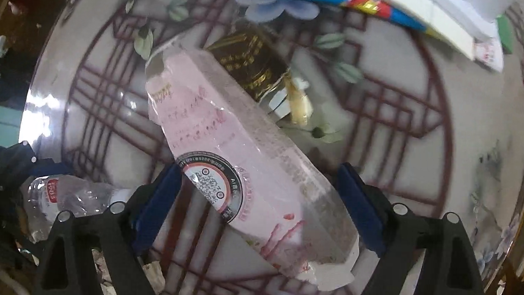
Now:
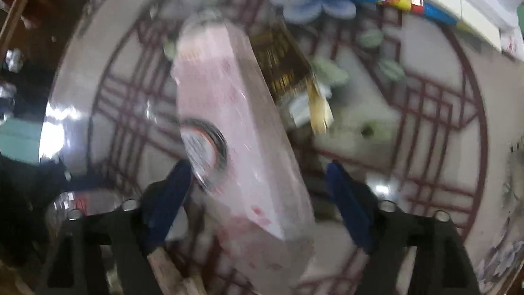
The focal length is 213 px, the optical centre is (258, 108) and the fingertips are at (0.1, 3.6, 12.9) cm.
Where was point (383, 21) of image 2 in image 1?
[345, 24]
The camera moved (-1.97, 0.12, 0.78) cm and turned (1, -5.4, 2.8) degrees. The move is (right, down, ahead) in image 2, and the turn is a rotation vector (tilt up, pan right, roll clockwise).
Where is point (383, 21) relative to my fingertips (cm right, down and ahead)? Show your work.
Same point in image 1: (345, 24)
Lens distortion: too large to triangulate
Depth ≈ 14.4 cm
Right of the camera ≈ 10.4 cm
Down from the camera ≈ -7.3 cm
Offset = (right, down, depth) − fingertips = (10.4, -7.3, 14.4) − (0.1, 3.6, 12.9) = (10.3, -10.9, 1.5) cm
Between the fingers? no
